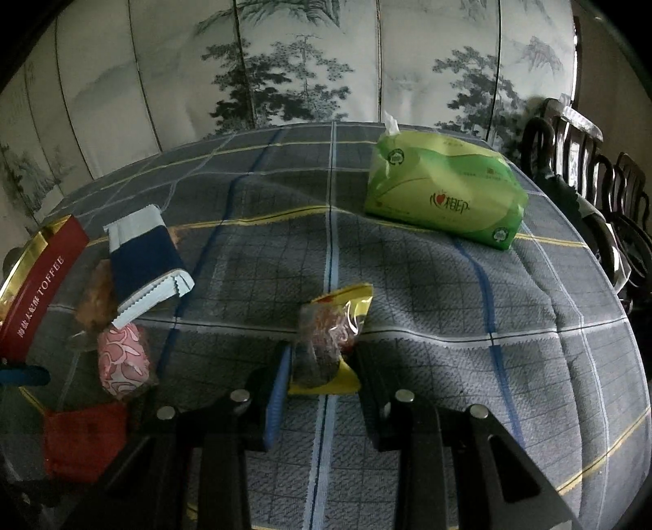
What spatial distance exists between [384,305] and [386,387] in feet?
0.221

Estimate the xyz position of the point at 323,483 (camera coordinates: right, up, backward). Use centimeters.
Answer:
(0.1, -9.2, -8.7)

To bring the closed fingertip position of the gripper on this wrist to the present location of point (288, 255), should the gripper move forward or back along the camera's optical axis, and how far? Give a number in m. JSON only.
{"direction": "forward", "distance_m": 0.052}

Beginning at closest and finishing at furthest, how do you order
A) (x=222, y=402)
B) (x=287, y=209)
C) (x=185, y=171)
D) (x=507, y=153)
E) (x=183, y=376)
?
(x=222, y=402)
(x=183, y=376)
(x=287, y=209)
(x=185, y=171)
(x=507, y=153)

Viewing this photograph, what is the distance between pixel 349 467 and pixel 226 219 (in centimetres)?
22.2

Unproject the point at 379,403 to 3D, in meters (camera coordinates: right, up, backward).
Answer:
(0.020, -0.042, -0.078)

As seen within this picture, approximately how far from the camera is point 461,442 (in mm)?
63

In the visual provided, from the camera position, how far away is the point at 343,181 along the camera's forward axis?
0.257 metres

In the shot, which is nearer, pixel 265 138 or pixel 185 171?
pixel 185 171

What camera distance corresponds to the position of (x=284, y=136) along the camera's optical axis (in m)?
0.391

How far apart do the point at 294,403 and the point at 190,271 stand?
131 millimetres

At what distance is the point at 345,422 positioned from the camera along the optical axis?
0.347 ft

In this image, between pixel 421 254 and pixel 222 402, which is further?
pixel 421 254

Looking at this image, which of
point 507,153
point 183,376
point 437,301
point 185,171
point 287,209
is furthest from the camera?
point 507,153

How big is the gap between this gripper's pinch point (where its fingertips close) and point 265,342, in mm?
33

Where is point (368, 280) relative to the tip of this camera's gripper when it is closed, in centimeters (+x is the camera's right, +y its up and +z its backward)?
(3.1, 3.7, -3.6)

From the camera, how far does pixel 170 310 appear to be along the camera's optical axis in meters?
0.156

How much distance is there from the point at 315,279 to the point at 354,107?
37.72 inches

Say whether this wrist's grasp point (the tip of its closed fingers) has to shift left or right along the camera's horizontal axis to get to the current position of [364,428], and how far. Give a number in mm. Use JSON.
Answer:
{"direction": "right", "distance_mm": 19}

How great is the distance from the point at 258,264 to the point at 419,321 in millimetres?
117

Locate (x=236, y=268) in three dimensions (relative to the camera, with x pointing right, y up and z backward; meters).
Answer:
(-0.062, 0.009, -0.177)

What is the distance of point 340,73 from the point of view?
696 mm

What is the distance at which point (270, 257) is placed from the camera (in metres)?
0.181

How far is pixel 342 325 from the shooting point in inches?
4.58

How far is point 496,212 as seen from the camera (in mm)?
153

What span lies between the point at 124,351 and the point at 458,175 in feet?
0.850

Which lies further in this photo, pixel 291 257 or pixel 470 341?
pixel 291 257
